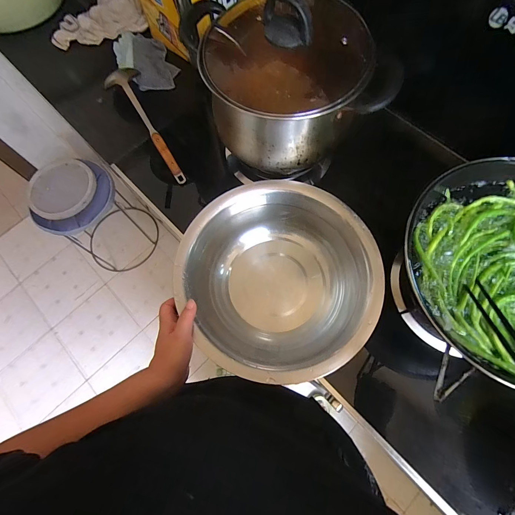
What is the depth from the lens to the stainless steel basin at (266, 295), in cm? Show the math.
Opposite edges: (173, 282), (385, 282)
True span across the view ≈ 34.8 cm
Span in pixels = 385 - 173 = 212 px
Focal length ≈ 280 px
Depth = focal length × true span / span in pixels = 280 × 34.8 / 212 = 46.0 cm
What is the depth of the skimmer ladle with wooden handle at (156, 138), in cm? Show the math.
Opposite edges: (107, 77), (186, 181)
True span across the view ≈ 28.6 cm
Span in pixels = √((186 - 107)² + (181 - 77)²) = 131 px
Depth = focal length × true span / span in pixels = 280 × 28.6 / 131 = 61.1 cm
